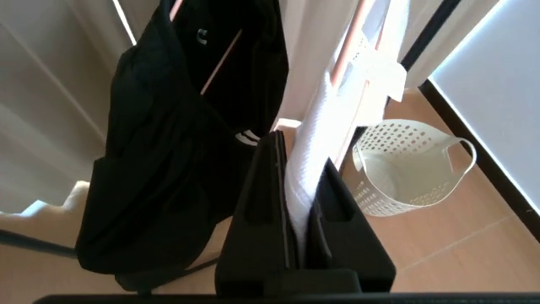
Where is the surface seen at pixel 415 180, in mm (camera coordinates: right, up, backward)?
(658, -123, -1188)

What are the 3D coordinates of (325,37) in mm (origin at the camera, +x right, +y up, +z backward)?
(183, 343, -824)

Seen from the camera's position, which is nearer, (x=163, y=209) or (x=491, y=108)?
(x=163, y=209)

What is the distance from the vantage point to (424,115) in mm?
1404

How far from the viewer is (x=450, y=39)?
108.7 cm

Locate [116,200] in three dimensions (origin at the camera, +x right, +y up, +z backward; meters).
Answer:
(-0.113, -0.037, -0.212)

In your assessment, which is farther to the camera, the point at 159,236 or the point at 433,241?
the point at 433,241

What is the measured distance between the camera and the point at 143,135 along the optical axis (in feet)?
0.704

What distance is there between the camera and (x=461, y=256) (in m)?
1.177

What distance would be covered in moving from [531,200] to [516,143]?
0.271 metres

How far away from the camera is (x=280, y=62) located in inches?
18.29

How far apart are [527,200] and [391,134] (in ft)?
2.125

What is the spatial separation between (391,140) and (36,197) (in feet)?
4.783

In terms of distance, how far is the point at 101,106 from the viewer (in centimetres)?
79.7

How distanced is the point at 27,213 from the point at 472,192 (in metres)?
1.961

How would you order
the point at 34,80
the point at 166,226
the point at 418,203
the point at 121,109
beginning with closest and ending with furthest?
the point at 121,109
the point at 166,226
the point at 34,80
the point at 418,203

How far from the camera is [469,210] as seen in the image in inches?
50.28

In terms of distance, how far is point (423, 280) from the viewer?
44.39 inches

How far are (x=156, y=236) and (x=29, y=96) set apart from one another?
0.651 m

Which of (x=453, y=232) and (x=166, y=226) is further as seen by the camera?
(x=453, y=232)

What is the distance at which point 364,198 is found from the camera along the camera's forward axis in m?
1.108

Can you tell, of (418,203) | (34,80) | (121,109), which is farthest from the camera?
(418,203)
